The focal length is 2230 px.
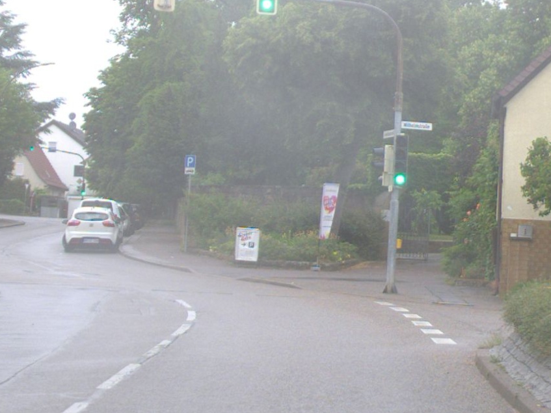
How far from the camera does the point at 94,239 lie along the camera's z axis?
2941 inches

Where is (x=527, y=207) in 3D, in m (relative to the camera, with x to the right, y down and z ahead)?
(5.60, 0.03, 49.35)

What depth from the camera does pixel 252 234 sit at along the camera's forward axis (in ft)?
218

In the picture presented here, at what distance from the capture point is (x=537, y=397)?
657 inches

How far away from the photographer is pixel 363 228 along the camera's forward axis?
69.3 metres

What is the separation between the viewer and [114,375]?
1951cm

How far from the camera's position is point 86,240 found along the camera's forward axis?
244 ft

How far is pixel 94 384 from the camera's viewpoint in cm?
1850

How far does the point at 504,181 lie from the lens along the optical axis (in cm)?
5854

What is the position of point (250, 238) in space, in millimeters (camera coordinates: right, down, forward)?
(-710, 899, 63634)

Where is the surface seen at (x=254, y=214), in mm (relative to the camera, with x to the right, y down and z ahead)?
(-677, 234, 69692)

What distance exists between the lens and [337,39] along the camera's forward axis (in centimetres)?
6408
